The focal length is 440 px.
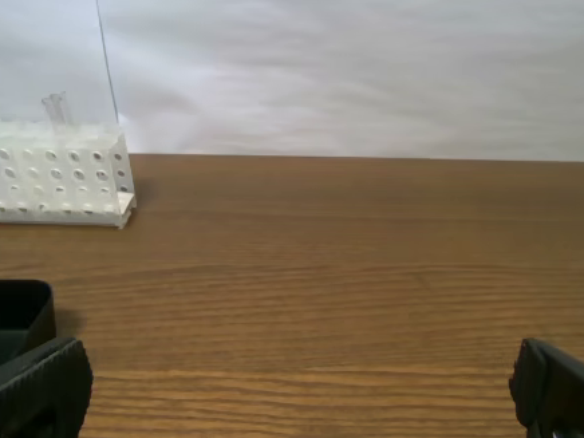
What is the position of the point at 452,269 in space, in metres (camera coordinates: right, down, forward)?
(0.154, 0.049, 0.417)

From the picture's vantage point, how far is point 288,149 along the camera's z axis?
2.097 feet

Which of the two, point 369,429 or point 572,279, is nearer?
point 369,429

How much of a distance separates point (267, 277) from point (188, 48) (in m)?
0.335

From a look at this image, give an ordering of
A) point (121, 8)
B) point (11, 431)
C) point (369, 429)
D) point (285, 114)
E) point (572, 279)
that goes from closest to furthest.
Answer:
point (11, 431) < point (369, 429) < point (572, 279) < point (121, 8) < point (285, 114)

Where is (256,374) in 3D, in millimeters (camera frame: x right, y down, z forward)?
(-25, 109, 305)

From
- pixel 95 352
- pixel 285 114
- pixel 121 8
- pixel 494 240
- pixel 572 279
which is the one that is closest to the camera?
pixel 95 352

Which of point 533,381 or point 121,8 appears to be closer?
point 533,381

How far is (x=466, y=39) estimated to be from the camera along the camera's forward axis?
56.7 centimetres

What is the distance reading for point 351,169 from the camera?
0.607 meters

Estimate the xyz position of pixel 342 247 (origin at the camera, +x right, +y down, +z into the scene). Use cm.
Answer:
(5.1, 2.9, 44.4)

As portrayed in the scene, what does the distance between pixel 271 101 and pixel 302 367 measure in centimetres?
39.7

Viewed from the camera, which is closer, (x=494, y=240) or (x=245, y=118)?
(x=494, y=240)

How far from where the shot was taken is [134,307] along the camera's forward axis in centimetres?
36.0

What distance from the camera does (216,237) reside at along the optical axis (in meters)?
0.453

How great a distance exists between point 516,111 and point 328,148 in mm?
271

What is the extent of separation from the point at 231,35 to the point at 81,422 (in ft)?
1.767

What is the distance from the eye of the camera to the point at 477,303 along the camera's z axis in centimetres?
37.6

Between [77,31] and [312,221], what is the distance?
1.233 ft

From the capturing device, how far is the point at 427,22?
55.5cm

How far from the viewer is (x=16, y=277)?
1.273 feet

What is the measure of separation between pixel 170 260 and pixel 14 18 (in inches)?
14.84

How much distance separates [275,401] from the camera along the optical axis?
11.26 inches
